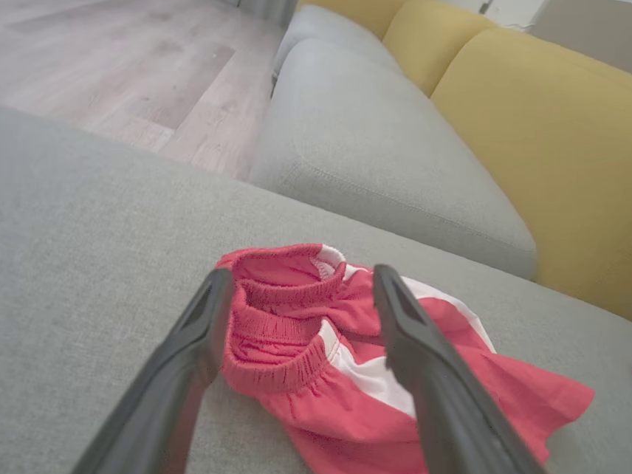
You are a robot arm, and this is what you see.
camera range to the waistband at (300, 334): 8 inches.
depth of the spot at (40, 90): 41 inches.
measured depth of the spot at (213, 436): 7 inches.
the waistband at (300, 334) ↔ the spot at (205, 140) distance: 44 inches.
